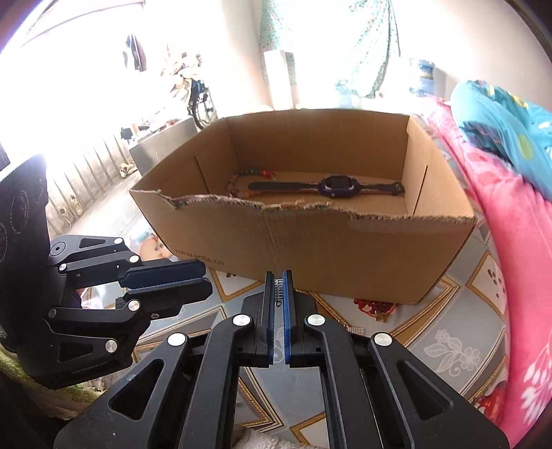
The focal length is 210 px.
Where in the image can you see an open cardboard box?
(345, 249)

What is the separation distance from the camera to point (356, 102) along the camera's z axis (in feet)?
5.343

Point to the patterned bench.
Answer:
[449, 332]

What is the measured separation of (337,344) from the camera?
0.211 feet

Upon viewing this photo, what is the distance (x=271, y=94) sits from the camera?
173.0cm

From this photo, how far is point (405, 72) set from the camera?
3.802 feet

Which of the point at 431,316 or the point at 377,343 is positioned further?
the point at 431,316

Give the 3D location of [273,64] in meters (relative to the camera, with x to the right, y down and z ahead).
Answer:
(-0.062, -1.533, 1.529)

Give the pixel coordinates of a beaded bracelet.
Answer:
(238, 183)

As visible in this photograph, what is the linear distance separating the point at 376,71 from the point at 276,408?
216.1 centimetres

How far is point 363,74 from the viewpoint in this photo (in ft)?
4.622

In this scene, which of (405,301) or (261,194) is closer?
(405,301)

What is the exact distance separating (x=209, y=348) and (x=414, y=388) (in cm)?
7.2

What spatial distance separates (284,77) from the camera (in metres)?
1.598

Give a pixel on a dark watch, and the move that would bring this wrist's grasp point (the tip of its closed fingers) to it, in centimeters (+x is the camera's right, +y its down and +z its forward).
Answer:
(340, 187), offset (8.7, -9.8, 16.8)

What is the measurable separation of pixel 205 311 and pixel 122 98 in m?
2.551

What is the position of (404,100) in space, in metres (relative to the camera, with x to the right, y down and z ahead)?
(1.049, -1.088, 1.316)

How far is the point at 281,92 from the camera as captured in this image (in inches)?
67.34

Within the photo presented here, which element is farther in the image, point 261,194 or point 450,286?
point 261,194

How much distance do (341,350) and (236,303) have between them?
0.535 ft

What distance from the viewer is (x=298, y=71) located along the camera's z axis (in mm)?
1566
